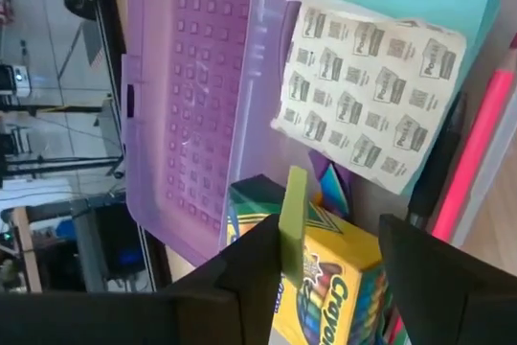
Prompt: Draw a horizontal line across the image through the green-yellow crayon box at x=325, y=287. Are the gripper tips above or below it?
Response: above

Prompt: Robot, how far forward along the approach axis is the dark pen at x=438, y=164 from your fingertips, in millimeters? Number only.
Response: 29

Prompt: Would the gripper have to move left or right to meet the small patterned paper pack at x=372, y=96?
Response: right

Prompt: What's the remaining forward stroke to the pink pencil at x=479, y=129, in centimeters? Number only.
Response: 2.3

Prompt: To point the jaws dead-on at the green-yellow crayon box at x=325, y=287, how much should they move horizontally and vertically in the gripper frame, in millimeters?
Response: left 1, down 41

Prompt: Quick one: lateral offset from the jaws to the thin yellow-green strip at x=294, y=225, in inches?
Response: left 0.5

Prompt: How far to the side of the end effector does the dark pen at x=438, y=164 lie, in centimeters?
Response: right 4.7

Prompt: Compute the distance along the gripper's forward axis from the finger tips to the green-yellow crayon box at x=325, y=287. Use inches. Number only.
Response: 0.8

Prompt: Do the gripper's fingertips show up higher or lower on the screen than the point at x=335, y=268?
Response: higher

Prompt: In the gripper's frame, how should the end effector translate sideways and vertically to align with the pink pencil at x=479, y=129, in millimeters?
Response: right 58, up 31

